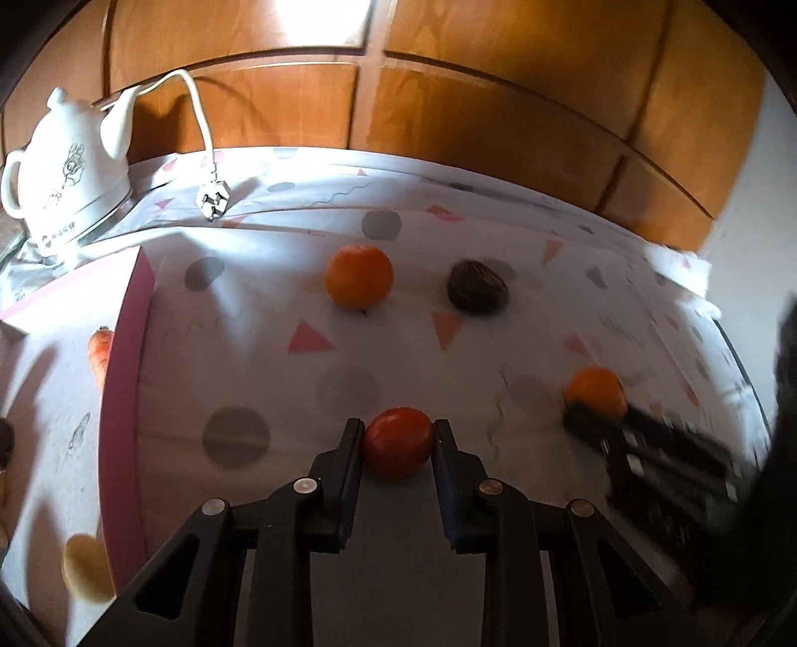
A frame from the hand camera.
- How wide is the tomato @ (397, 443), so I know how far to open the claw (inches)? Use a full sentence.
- In reality, the tomato @ (397, 443) is 0.9 in wide.
